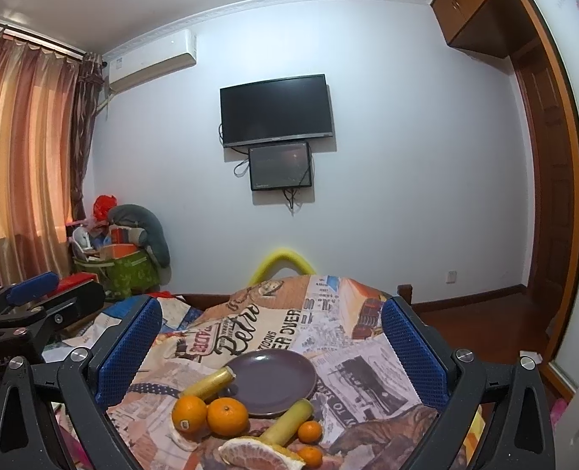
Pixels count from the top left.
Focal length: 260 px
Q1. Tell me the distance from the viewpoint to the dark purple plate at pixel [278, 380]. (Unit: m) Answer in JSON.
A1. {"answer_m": 0.46}

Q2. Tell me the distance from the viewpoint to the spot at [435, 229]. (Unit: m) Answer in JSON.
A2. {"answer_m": 1.65}

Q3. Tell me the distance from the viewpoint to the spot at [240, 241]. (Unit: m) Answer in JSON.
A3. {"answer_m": 1.80}

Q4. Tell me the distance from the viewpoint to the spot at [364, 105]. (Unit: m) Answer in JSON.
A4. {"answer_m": 1.56}

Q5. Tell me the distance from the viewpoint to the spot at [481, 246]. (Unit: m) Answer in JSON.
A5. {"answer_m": 1.63}

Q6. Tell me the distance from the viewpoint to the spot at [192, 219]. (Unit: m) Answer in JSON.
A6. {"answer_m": 1.82}

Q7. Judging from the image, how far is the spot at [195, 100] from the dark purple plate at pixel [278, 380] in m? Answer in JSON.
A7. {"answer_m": 1.89}

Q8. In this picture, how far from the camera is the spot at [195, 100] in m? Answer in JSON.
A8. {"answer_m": 1.68}

